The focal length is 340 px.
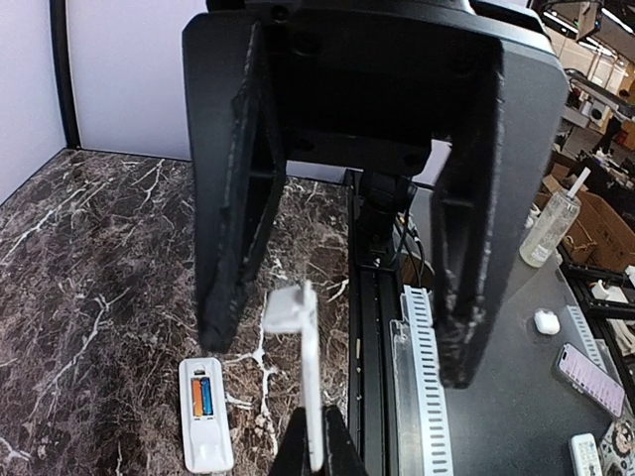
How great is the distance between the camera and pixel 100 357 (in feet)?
1.13

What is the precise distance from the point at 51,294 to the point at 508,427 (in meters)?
0.66

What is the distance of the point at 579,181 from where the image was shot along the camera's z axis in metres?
0.49

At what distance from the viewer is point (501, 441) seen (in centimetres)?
33.2

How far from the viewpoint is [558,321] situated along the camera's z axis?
1.640 feet

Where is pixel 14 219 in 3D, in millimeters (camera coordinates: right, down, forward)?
(-561, -38, 478)

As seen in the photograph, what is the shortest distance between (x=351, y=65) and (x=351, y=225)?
53.7cm

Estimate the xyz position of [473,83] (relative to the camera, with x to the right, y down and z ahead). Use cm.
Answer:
(4.4, -4.1, 7.7)

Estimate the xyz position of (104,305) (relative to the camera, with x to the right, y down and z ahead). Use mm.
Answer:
(-278, 90, 400)

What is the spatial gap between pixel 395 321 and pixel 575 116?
2.073 feet

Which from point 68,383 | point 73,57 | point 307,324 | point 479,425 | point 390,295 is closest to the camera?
point 307,324

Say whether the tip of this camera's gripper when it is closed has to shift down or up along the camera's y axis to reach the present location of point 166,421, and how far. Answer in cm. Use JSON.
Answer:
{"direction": "down", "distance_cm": 14.2}

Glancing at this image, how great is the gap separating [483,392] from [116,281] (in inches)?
21.08

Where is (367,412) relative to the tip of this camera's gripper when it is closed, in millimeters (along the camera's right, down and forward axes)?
(65, 145, 263)

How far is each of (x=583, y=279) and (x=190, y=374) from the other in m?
0.81

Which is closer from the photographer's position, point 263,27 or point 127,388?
point 263,27

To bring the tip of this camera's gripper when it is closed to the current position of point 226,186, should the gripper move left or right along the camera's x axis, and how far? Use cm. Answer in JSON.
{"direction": "left", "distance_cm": 1.9}

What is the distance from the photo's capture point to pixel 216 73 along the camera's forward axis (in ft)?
0.22

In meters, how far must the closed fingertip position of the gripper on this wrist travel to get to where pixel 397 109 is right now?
0.10

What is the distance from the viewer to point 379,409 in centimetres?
36.0

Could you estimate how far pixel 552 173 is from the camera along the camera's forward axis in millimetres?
2888

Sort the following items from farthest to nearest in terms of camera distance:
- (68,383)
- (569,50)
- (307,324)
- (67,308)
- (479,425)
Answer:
(569,50)
(67,308)
(479,425)
(68,383)
(307,324)

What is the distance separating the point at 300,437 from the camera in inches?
2.87

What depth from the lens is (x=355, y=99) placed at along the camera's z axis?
0.10m

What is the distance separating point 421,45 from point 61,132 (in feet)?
3.11

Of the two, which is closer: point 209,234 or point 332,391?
point 209,234
